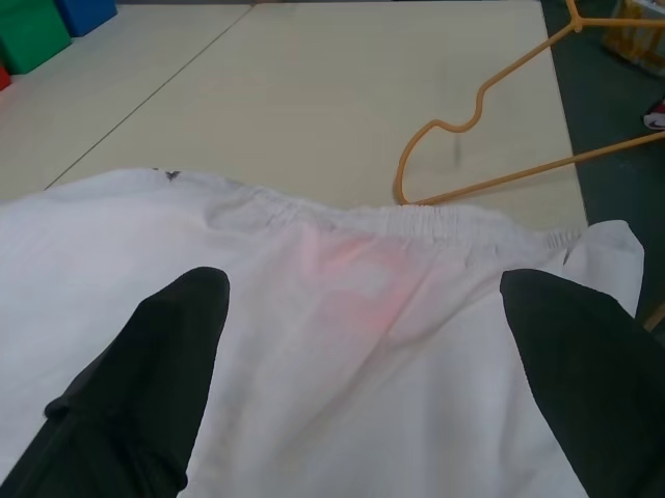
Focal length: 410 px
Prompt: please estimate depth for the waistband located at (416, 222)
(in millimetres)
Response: 245 mm

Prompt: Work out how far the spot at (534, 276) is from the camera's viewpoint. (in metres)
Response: 0.094 m

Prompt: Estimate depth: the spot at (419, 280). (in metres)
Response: 0.207 m

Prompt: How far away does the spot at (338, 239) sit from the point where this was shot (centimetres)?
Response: 23.1 cm

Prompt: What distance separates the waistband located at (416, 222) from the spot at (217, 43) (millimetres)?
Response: 408 mm

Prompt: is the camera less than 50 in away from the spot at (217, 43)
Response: Yes

